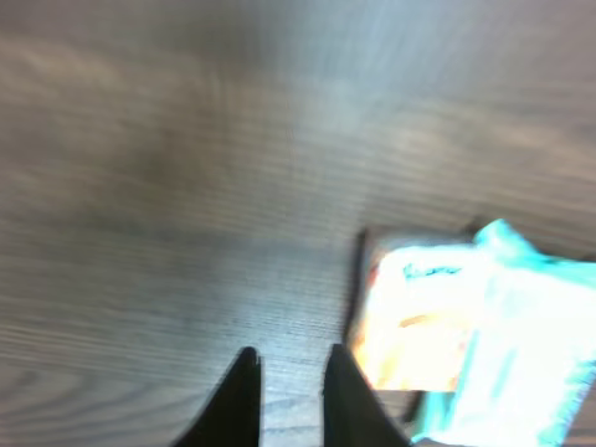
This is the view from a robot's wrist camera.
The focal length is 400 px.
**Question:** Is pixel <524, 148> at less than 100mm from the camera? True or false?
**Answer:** False.

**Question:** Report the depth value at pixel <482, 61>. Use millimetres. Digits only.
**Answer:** 178

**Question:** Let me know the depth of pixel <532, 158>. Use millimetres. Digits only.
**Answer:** 193

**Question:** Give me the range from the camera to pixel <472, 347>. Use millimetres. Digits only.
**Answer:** 183

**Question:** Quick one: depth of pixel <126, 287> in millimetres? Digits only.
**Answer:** 197

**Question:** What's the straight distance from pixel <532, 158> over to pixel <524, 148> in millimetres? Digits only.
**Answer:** 7

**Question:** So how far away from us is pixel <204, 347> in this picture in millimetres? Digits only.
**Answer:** 211

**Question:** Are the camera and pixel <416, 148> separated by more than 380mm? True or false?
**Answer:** False.

